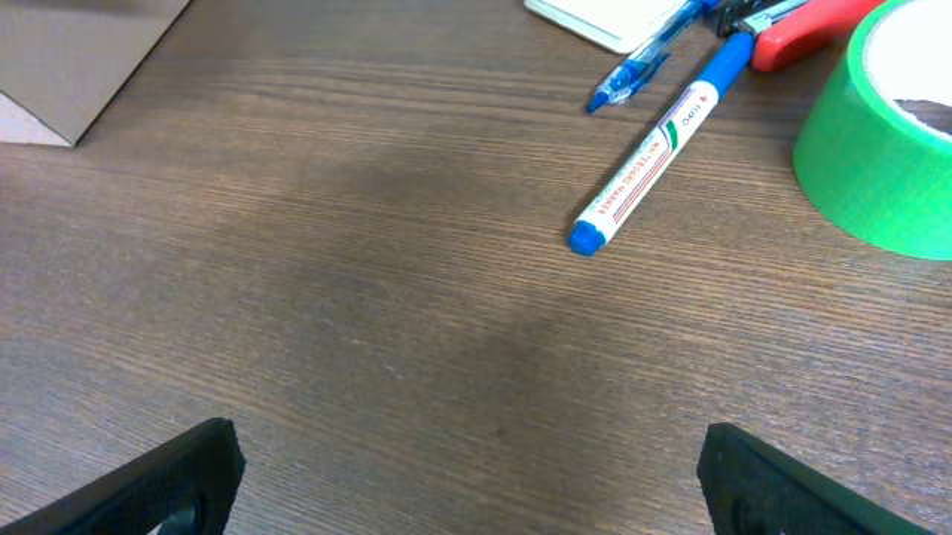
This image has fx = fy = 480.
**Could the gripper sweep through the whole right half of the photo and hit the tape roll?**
Yes.

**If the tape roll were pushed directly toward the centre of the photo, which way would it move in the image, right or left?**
Left.

